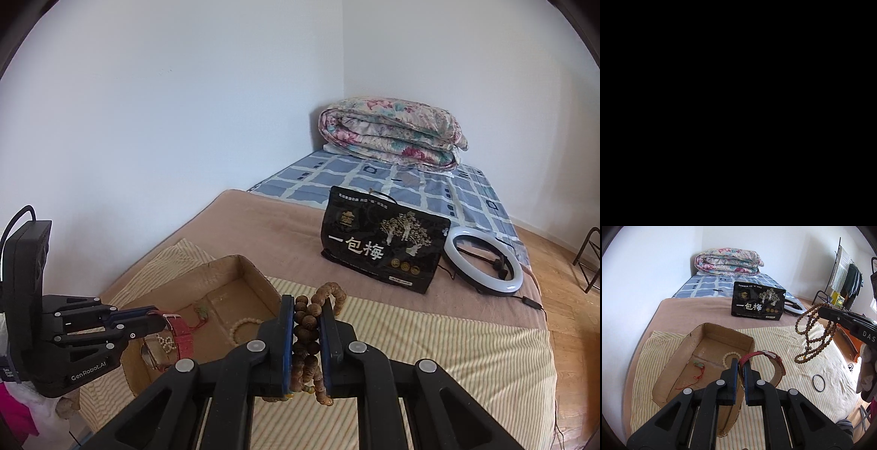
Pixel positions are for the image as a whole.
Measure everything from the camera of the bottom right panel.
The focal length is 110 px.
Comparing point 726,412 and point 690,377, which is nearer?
point 726,412

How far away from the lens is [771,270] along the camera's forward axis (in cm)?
145.7

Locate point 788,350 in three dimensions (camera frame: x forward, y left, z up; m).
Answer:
(0.355, -0.175, -0.059)

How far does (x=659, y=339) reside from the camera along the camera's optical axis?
0.977 feet

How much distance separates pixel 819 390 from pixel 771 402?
1.138 ft

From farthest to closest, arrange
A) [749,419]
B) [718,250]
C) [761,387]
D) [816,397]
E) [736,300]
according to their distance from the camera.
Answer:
[718,250] > [736,300] > [816,397] > [749,419] > [761,387]

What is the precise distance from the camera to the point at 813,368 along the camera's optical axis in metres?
0.311

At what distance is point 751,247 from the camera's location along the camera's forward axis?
1.149m

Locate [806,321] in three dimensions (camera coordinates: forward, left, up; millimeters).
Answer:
(544, -400, 81)

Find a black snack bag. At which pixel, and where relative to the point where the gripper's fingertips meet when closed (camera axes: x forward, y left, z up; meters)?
(757,301), offset (0.306, -0.076, 0.176)

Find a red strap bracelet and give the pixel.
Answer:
[774, 362]

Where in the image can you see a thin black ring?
(819, 383)

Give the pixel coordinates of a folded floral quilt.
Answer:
(728,261)

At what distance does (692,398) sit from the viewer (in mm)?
60

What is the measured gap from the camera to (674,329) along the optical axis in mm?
349

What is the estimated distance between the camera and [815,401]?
0.712 ft

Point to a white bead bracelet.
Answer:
[729, 355]

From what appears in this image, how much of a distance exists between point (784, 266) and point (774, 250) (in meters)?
0.334

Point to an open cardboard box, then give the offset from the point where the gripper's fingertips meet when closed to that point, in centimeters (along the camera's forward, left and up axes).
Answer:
(720, 336), offset (19.3, 5.9, 2.9)

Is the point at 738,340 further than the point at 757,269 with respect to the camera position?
No

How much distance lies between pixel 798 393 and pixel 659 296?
2.150ft

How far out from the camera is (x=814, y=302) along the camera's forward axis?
168.1 centimetres

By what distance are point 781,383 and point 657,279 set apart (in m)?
0.700
